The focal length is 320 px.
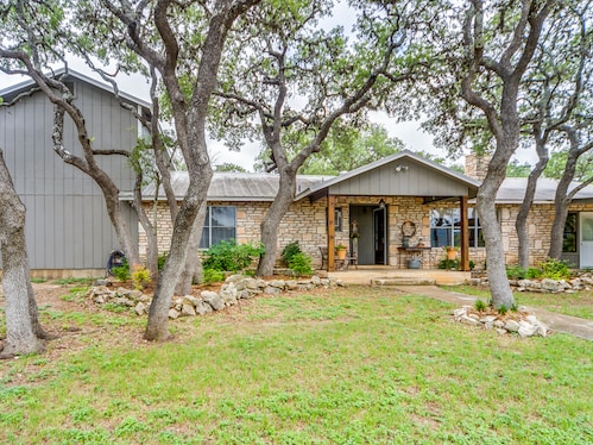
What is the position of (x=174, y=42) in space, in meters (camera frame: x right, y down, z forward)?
(-1.89, -2.77, 4.81)

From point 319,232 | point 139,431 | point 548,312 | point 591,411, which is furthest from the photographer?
point 319,232

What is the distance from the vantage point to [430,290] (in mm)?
8513

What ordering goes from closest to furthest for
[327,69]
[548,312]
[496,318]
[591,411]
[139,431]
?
[139,431]
[591,411]
[496,318]
[548,312]
[327,69]

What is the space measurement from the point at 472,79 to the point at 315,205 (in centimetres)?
608

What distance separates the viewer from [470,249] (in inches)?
469

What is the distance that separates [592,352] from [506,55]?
498cm

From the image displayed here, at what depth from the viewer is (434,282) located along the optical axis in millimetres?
9412

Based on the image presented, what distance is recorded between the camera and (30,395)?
293 cm

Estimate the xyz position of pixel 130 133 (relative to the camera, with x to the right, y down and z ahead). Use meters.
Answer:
(-5.54, -2.94, 10.30)

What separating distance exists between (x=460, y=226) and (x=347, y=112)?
5715 millimetres

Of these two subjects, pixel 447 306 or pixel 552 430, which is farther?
pixel 447 306

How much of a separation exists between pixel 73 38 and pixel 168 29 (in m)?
4.93

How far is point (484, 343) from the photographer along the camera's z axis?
4599 millimetres

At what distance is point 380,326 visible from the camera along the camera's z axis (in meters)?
5.25

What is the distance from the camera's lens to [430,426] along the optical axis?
2631 mm

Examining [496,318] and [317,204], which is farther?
[317,204]

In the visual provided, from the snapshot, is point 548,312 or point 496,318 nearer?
point 496,318

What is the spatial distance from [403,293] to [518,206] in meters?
6.87

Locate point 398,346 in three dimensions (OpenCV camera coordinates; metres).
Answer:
(1.37, 1.68, 4.37)

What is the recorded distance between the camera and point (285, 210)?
936 centimetres

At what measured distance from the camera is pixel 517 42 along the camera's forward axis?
5.68 metres

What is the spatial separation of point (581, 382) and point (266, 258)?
6.94 meters
